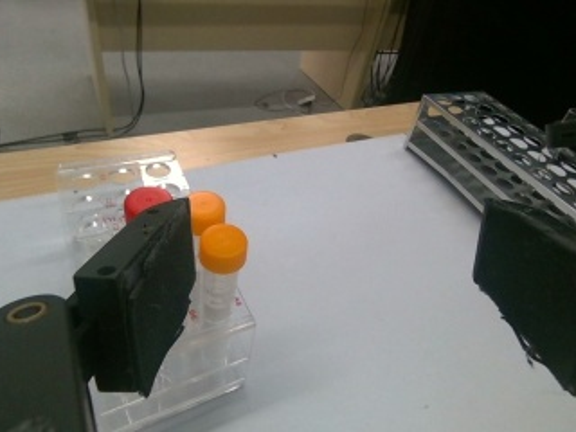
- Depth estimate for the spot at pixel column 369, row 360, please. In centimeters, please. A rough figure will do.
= 27
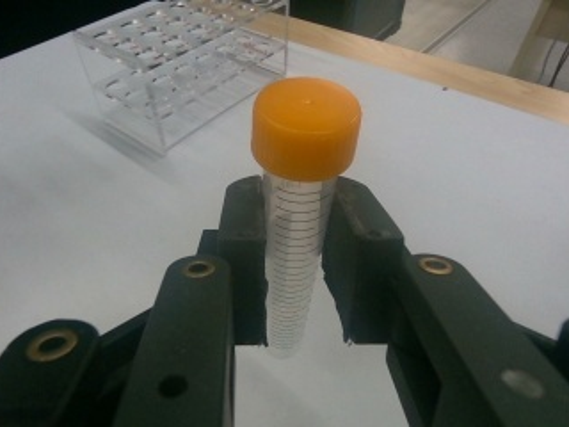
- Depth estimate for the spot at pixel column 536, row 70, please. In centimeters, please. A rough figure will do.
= 134
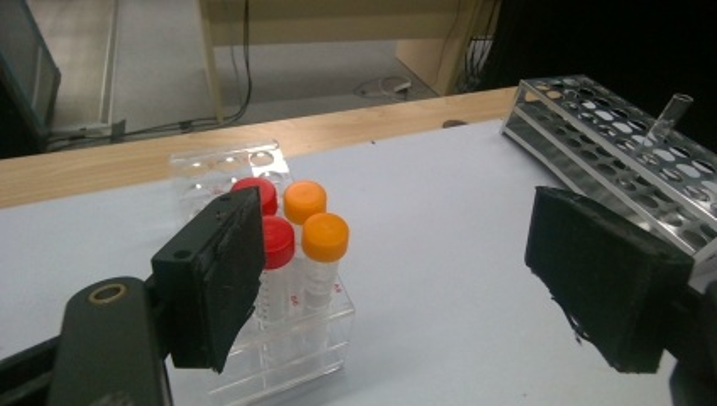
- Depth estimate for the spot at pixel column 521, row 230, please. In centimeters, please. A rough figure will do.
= 35
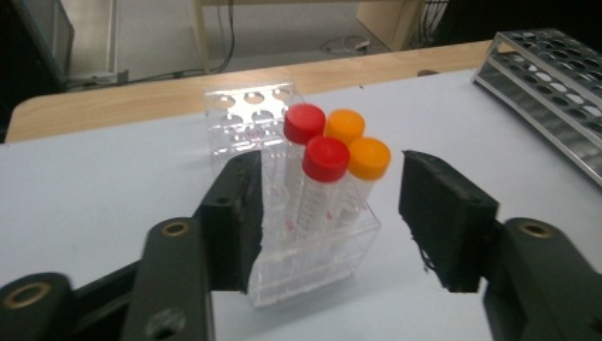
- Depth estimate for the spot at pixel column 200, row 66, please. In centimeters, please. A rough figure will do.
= 161
